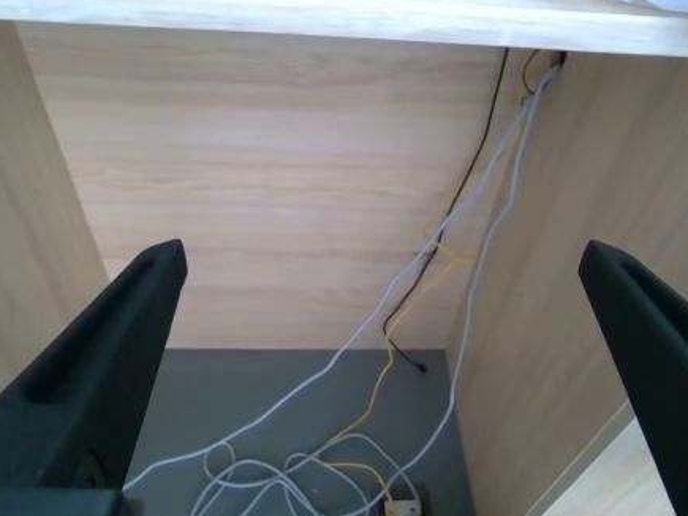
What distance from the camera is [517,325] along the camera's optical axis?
778 millimetres

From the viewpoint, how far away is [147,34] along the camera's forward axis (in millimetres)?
676

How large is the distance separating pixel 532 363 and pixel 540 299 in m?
0.092

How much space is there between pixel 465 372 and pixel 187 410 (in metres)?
0.550

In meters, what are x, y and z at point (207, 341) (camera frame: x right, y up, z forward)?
(-0.290, -0.180, 1.102)

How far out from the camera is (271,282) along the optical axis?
3.248 feet

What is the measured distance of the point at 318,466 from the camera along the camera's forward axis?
3.169 feet

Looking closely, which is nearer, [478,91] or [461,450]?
[478,91]

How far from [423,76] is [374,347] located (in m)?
0.603

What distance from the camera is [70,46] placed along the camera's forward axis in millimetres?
674

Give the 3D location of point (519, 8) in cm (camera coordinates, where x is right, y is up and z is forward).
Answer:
(8.7, 12.3, 26.2)

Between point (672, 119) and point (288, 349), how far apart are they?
83.0cm

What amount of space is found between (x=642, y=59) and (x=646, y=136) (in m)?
0.079

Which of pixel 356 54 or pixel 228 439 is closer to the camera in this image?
pixel 356 54

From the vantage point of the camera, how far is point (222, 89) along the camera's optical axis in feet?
2.373

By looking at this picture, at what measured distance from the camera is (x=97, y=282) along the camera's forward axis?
90.2 cm

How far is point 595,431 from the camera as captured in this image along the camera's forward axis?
57.5cm

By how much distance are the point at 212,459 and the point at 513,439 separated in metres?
0.546

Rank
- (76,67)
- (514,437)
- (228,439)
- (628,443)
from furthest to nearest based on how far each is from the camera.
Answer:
(228,439), (514,437), (76,67), (628,443)

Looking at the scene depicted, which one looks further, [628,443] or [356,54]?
[356,54]

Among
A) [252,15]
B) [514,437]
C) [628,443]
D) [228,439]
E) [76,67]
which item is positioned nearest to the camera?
[252,15]

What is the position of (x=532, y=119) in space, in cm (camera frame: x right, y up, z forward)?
(26.3, 19.2, 73.6)

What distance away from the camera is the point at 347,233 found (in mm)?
912
